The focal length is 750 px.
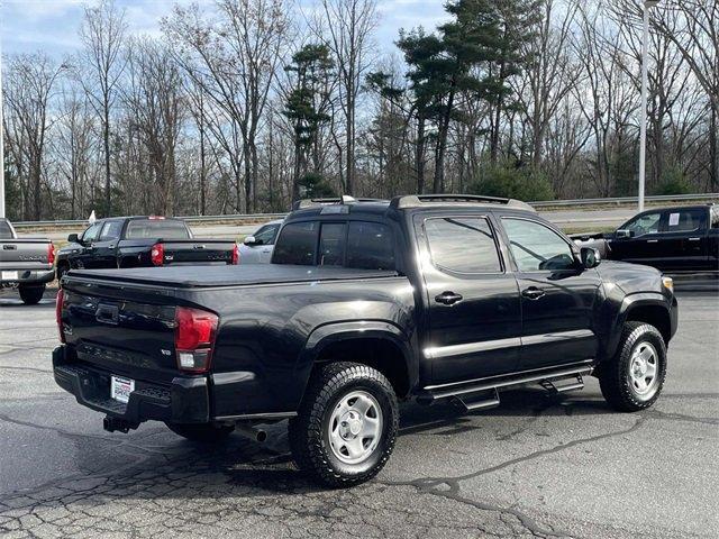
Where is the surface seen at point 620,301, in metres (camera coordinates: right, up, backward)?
(2.28, -0.28, -6.54)

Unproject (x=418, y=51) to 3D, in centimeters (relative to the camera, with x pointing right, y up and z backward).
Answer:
(357, 1324, -4531)

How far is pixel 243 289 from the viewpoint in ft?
14.8

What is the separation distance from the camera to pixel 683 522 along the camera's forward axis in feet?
13.9

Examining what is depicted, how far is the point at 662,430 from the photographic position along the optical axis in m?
6.12

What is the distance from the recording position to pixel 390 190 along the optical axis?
55.5 metres

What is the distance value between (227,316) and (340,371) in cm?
89

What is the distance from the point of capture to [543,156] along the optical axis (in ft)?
179

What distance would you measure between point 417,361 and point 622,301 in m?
2.34

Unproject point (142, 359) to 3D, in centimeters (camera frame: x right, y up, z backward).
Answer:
(-135, -56, -465)

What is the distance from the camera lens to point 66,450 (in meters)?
5.64

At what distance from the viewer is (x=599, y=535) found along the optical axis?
4078 mm

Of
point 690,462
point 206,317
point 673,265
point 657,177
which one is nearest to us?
point 206,317

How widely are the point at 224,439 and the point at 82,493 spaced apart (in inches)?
56.0

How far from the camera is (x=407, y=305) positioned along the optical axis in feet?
17.0

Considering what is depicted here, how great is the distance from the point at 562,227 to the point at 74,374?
958 inches

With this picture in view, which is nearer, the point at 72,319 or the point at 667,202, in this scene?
the point at 72,319

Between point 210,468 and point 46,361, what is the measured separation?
4873 mm

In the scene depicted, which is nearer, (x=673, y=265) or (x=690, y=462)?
(x=690, y=462)

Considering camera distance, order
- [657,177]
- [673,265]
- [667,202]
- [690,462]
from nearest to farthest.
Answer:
1. [690,462]
2. [673,265]
3. [667,202]
4. [657,177]

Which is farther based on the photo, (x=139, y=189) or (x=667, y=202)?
(x=139, y=189)

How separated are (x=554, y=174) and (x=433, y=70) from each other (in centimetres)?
1641

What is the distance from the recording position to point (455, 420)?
6465 mm
